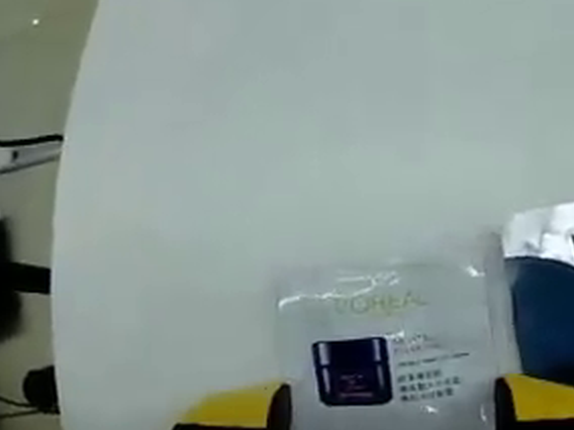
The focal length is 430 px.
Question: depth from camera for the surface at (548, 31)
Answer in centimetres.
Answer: 12.8 cm

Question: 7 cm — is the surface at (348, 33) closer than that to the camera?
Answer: No

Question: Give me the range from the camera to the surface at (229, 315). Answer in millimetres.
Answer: 131 mm

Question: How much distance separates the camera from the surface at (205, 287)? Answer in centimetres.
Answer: 13.5 cm

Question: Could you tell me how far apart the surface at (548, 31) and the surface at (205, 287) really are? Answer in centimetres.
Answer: 15.4 cm

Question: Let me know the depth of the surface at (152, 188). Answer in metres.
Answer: 0.147 m

